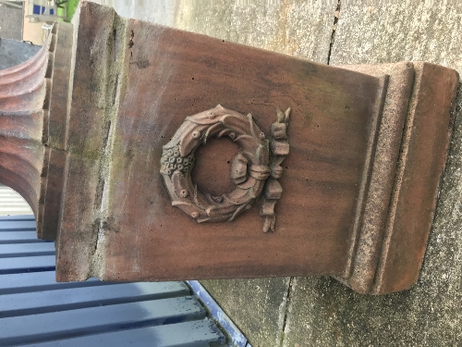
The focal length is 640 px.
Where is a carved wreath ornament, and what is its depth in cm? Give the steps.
Pixel: (243, 165)
Edges: (163, 176), (287, 154)
Size in the image = √((287 − 163)² + (176 − 154)²) = 126 px
Physical size ≈ 18.0 cm
Depth = focal length × physical size ÷ size in the image = 640 × 18.0 ÷ 126 = 91.4 cm
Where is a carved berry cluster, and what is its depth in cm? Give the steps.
Pixel: (176, 161)
Edges: (161, 159), (193, 164)
Size in the image = √((193 − 161)² + (164 − 159)²) = 32 px
Physical size ≈ 4.5 cm
Depth = focal length × physical size ÷ size in the image = 640 × 4.5 ÷ 32 = 90.0 cm
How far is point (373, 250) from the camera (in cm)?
101.3
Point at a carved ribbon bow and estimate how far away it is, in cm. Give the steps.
Pixel: (275, 168)
Edges: (266, 231), (287, 108)
Size in the image = √((287 − 266)² + (231 − 108)²) = 125 px
Physical size ≈ 18.3 cm
Depth = focal length × physical size ÷ size in the image = 640 × 18.3 ÷ 125 = 93.7 cm
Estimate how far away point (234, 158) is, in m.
0.93
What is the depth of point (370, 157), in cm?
101.7
